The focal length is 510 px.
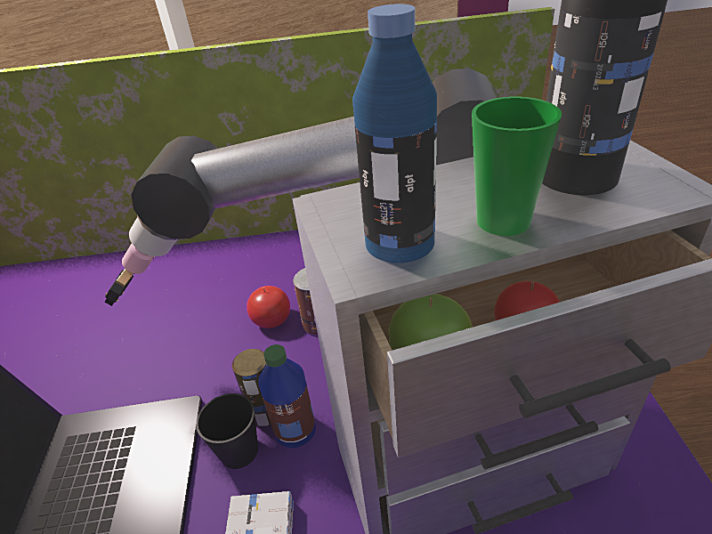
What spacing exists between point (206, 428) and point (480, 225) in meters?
0.532

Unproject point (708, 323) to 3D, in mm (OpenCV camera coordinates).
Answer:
(313, 50, 451)

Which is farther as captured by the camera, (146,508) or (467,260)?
(146,508)

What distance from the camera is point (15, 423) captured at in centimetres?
76.7

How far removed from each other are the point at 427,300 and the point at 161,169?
1.199ft

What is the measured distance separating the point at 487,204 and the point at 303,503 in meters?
0.524

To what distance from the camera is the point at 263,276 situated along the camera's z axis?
3.708 ft

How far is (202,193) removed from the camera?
0.623 m

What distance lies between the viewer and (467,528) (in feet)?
2.211

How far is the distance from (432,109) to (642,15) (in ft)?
0.586

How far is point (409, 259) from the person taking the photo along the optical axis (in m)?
0.410

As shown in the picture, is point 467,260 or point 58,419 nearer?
point 467,260

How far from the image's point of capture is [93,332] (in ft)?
3.391

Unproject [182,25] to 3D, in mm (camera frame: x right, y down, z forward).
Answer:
(-667, -931, 1956)

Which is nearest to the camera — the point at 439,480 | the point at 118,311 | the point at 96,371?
the point at 439,480

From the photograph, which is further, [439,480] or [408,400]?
[439,480]

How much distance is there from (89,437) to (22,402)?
0.371ft

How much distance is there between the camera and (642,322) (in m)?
0.418

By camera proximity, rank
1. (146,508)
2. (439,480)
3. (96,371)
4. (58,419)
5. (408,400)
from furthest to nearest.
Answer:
(96,371) → (58,419) → (146,508) → (439,480) → (408,400)

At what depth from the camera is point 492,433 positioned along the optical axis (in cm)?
53.8

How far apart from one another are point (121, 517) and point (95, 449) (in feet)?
0.449

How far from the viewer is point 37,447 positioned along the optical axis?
792 mm

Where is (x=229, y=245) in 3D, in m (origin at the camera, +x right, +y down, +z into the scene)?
(-0.309, -0.053, 1.237)
